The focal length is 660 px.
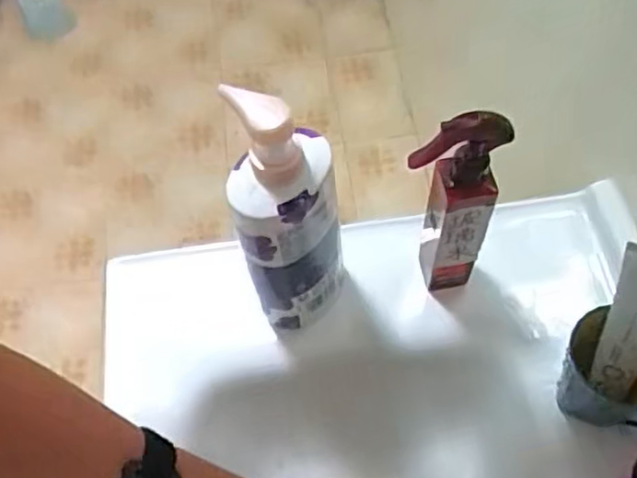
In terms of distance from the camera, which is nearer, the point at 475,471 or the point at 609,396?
the point at 609,396

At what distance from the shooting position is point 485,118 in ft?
1.417

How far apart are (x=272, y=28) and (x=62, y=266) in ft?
2.758

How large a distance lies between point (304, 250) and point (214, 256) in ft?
0.607

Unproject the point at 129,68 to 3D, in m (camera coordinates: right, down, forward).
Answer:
(-0.505, -0.456, 1.757)

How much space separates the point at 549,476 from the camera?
56.9 centimetres

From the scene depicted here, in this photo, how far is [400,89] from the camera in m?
1.954

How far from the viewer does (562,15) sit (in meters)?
1.679

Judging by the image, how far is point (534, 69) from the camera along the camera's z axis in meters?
1.802

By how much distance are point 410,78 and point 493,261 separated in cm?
136.4

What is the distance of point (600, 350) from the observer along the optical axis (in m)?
0.511

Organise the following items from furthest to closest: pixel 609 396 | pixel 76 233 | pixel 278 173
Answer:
1. pixel 76 233
2. pixel 609 396
3. pixel 278 173

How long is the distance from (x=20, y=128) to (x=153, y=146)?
32.9cm

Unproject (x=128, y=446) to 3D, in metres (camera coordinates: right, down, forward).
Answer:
(-0.108, 0.118, 0.373)

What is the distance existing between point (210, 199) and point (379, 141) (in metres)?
0.474

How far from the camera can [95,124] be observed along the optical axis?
1702 millimetres

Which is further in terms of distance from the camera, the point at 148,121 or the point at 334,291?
the point at 148,121

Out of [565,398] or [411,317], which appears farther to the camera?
[411,317]

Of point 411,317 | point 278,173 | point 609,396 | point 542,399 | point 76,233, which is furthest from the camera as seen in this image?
point 76,233

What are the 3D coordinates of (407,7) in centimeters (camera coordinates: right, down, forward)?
(23.3, -60.8, 172.8)

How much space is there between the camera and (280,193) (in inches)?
17.13

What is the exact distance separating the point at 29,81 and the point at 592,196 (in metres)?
1.506

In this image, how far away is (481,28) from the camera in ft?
5.777
